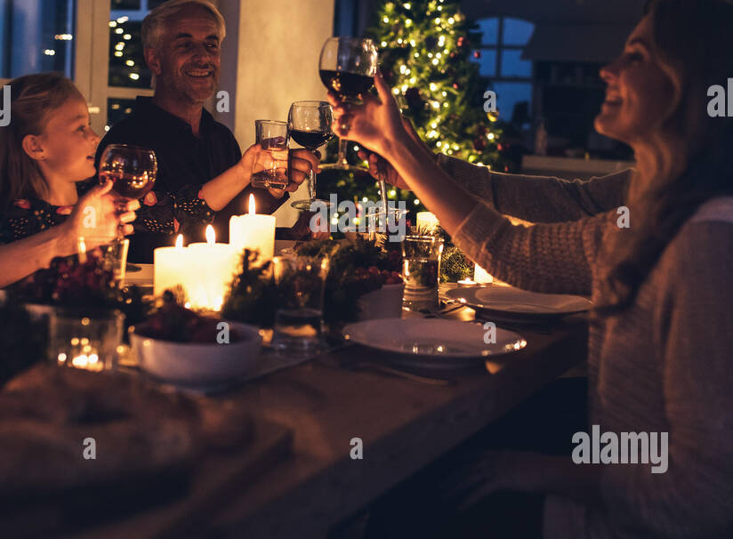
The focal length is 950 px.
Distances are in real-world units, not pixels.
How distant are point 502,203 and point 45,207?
1.04 metres

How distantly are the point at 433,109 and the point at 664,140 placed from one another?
481 cm

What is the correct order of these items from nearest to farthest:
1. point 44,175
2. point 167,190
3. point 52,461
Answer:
point 52,461 → point 44,175 → point 167,190

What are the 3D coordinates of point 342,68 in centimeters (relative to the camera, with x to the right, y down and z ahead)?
(-4, -36, 172)

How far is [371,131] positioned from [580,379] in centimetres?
74

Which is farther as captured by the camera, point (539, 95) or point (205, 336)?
point (539, 95)

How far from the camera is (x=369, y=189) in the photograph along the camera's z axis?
610 cm

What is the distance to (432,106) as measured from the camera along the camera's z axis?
6025 mm

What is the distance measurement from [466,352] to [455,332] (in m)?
0.11

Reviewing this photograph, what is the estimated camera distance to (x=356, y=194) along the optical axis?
19.7 ft

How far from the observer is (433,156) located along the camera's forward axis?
2030 millimetres

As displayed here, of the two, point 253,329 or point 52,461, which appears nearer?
point 52,461

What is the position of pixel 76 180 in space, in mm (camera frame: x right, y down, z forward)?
(-717, -221, 2337)

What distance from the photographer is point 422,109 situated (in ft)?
19.6

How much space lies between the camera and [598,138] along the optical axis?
10.8 metres

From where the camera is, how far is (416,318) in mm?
1621

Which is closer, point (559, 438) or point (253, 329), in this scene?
point (253, 329)

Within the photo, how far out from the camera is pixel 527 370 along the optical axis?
149cm

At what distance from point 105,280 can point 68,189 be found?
1030 millimetres

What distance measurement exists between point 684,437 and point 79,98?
1660 millimetres

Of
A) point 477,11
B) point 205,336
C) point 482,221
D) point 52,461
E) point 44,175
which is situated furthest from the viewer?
point 477,11

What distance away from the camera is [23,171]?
2.20 metres

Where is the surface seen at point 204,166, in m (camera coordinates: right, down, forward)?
(-0.50, -0.32, 2.94)
